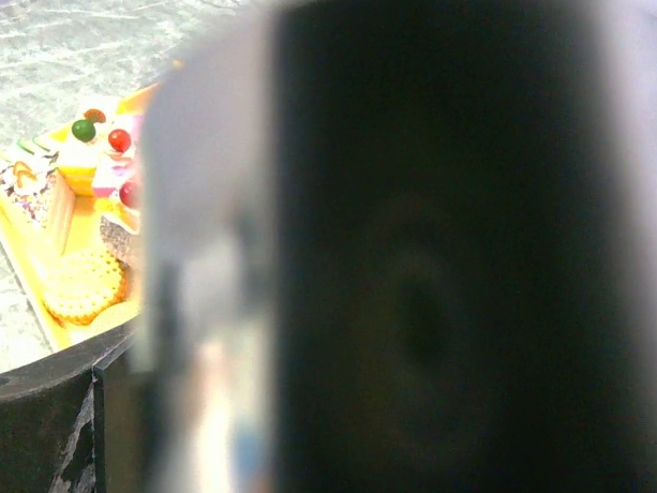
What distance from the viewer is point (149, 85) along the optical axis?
1.262 ft

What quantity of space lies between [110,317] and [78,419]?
0.202m

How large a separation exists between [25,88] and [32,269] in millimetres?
187

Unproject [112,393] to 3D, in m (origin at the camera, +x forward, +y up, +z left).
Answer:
(0.091, -0.029, 0.043)

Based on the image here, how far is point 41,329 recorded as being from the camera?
0.895 feet

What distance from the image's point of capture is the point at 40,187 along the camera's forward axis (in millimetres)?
285

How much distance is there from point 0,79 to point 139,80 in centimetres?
12.0

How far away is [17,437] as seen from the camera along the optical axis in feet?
0.208

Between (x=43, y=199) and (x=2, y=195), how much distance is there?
0.029 metres

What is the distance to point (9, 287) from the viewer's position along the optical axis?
0.286 metres

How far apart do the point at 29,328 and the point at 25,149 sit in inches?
4.45

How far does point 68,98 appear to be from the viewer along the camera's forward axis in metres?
0.377

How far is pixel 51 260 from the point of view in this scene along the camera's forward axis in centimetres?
28.8

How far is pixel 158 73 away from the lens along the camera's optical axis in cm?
39.3

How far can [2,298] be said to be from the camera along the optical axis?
0.927 feet

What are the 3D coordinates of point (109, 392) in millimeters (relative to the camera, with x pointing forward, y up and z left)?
(90, -29, 43)

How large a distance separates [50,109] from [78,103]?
0.86 inches

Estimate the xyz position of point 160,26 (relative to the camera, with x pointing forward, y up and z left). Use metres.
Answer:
(0.428, 0.206, 0.157)
